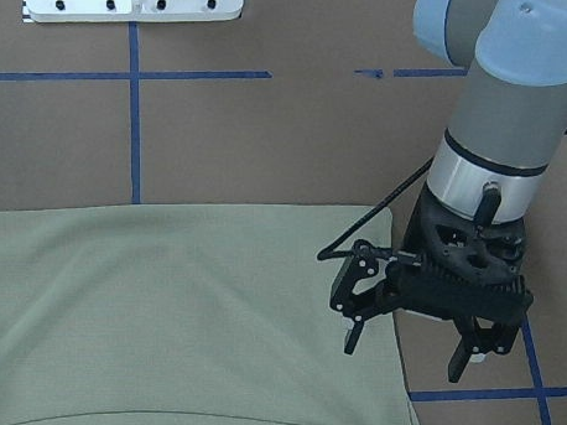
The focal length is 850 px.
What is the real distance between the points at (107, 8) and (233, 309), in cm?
41.7
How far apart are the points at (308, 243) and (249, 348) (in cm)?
12.8
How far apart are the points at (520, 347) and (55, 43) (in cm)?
62.8
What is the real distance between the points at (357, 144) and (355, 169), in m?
0.033
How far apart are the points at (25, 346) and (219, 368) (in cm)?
19.1
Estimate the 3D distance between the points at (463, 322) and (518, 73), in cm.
21.7
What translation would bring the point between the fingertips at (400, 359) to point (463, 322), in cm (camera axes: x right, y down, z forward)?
3.7, -3.4, -5.9
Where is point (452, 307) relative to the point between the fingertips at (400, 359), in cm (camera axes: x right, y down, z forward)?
2.5, -4.6, -6.8
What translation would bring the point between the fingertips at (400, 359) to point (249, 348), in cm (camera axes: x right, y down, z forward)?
-12.5, -0.3, 10.9
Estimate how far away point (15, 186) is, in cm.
93.1
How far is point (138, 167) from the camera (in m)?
0.950
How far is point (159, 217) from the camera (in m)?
0.909
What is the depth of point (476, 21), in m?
0.681
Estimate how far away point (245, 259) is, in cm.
87.7
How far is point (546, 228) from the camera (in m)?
0.936
